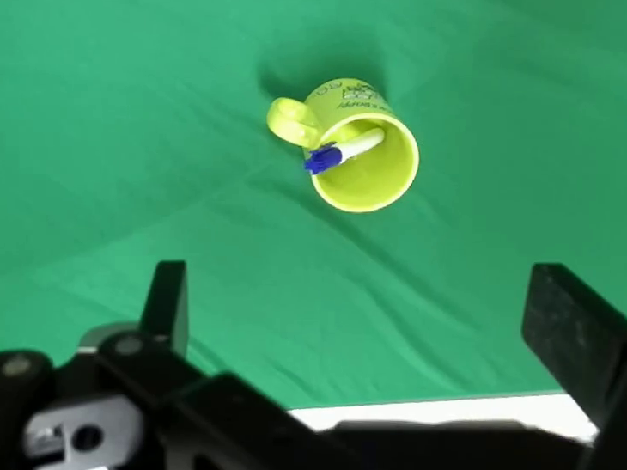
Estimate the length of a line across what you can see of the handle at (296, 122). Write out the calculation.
Real span ≈ 4.3 cm
Edge pixels: (269, 112), (319, 131)
Span in pixels = √((319 - 269)² + (131 - 112)²) = 53 px
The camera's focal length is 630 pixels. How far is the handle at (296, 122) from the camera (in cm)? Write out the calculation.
Distance from the camera = focal length × real span / span in pixels = 630 × 4.3 / 53 = 51.1 cm
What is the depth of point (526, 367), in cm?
76.0
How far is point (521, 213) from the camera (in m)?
0.65
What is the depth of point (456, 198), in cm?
63.7
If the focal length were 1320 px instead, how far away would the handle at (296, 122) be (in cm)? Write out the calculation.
Distance from the camera = focal length × real span / span in pixels = 1320 × 4.3 / 53 = 107.1 cm
